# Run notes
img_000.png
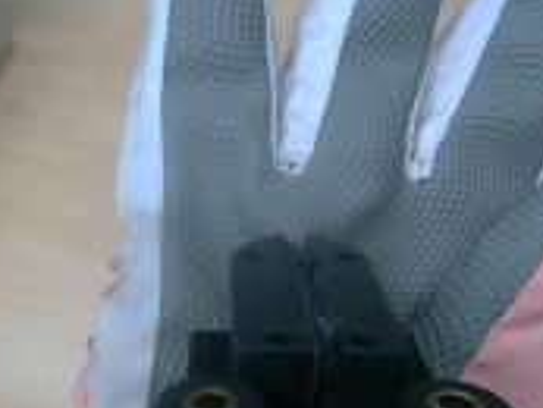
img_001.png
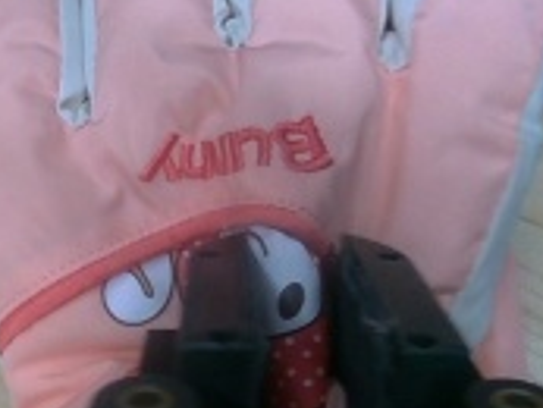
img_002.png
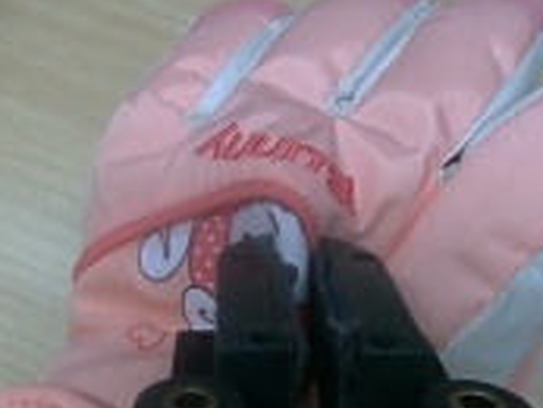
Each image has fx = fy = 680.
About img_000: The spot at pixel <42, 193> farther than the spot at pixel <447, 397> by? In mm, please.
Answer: 230
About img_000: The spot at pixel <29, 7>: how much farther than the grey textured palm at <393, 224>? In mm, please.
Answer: 278
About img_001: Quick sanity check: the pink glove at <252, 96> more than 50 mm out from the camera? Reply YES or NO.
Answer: YES
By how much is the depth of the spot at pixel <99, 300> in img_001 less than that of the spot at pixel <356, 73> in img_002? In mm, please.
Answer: 55
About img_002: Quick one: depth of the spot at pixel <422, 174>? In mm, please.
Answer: 129
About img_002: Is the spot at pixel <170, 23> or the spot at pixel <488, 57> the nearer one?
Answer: spot at pixel <488, 57>
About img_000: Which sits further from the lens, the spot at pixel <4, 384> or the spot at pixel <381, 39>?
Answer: spot at pixel <4, 384>
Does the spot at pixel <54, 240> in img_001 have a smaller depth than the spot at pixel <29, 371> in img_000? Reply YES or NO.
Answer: YES
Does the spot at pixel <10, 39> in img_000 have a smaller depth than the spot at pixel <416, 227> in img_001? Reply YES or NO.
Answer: NO
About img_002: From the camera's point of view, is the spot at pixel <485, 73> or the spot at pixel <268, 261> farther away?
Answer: spot at pixel <485, 73>
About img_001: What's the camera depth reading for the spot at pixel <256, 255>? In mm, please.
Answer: 96
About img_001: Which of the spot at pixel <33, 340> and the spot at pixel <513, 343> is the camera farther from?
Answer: spot at pixel <513, 343>
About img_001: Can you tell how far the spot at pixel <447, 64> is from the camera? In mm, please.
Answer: 119
